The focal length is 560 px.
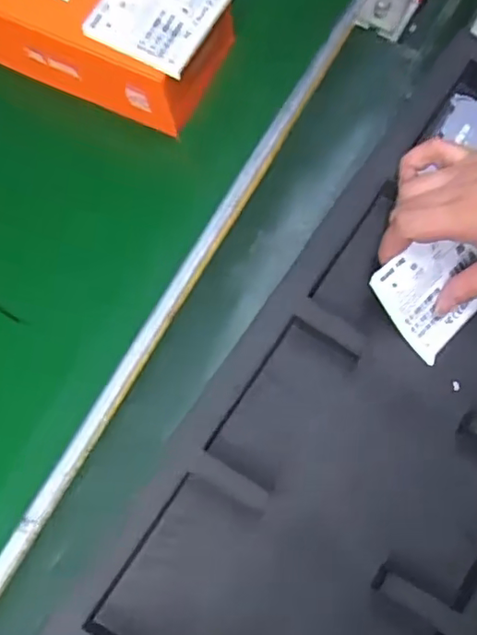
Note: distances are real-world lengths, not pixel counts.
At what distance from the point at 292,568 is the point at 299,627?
36 mm

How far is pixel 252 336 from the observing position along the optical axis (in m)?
0.36

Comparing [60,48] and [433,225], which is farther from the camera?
[60,48]

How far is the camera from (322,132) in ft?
1.42

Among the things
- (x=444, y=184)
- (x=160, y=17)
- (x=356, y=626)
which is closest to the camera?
(x=356, y=626)

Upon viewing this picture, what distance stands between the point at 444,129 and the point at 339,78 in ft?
0.29

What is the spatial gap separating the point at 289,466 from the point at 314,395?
0.05 meters

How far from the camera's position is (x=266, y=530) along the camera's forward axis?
1.090 feet

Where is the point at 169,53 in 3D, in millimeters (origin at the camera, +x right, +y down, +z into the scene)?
(-42, -171, 414)

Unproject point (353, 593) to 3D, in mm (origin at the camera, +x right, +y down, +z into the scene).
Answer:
(71, 171, 320)

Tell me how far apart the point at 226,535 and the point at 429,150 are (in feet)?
0.90

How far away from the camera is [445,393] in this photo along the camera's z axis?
359mm

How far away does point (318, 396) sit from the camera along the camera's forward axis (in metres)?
0.35

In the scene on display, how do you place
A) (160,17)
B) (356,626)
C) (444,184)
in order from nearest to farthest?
(356,626) < (444,184) < (160,17)

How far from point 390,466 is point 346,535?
2.11 inches

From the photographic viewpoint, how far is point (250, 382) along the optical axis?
1.153 feet

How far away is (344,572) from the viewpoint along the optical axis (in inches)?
12.83

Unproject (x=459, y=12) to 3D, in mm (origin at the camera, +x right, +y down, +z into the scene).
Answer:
(175, -235, 460)

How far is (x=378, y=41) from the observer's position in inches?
18.44

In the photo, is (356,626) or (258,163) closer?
(356,626)

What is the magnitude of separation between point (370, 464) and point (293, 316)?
0.354 feet

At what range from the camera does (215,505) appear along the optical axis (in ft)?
1.09

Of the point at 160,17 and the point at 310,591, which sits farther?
the point at 160,17
